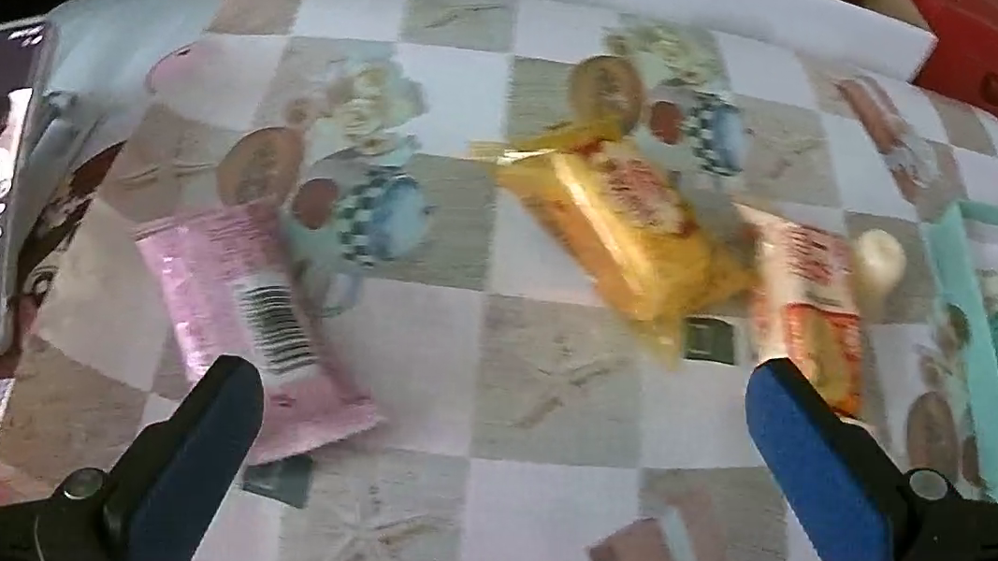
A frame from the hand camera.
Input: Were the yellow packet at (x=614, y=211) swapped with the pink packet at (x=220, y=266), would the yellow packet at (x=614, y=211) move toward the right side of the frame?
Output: No
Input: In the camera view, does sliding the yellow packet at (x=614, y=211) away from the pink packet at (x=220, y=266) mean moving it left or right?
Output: Right
